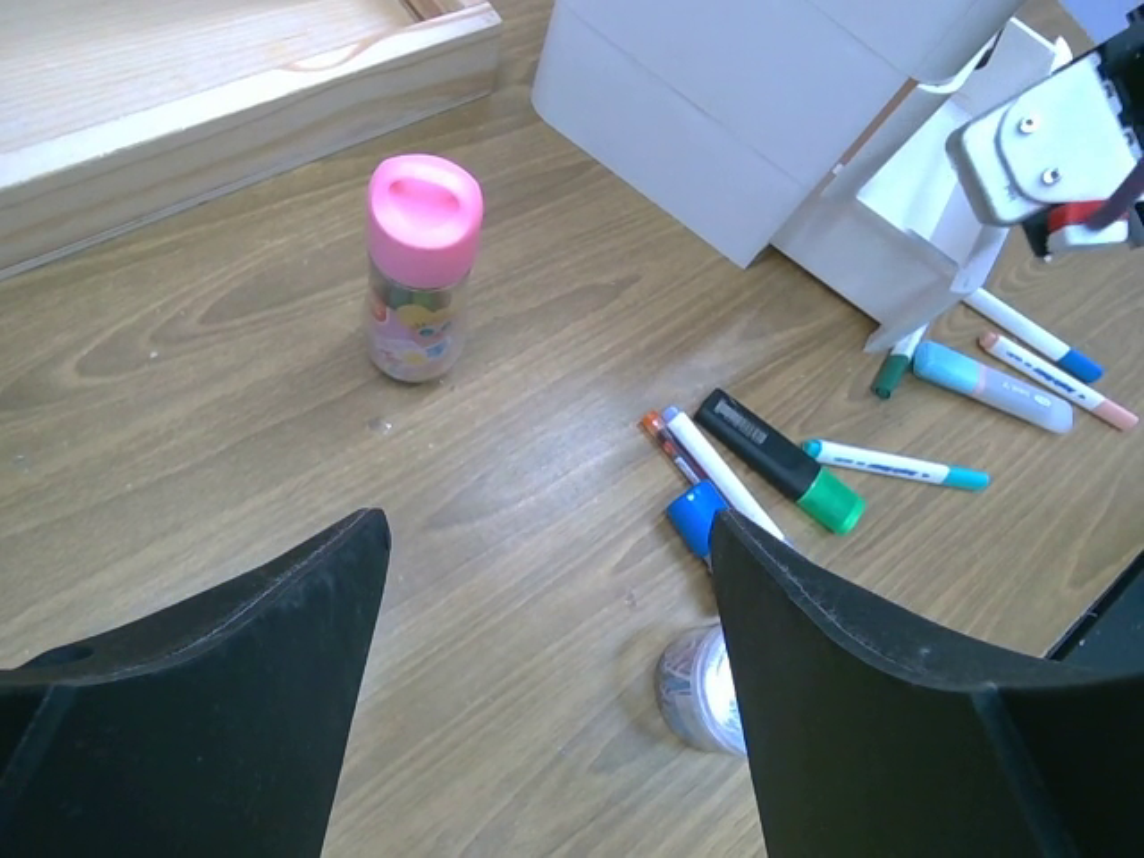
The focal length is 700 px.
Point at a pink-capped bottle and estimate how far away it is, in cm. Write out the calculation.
Location: (422, 267)
Edge pixels: (371, 268), (471, 269)
Apparent span = sqrt((471 - 371)^2 + (269 - 268)^2) = 100 px
Real span ≈ 3.9 cm
Distance = focal length * real span / apparent span = 700 * 3.9 / 100 = 27.3 cm
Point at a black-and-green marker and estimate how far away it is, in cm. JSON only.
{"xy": [782, 463], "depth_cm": 37.6}
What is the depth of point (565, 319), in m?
0.40
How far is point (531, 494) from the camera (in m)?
0.35
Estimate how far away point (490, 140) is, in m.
0.42
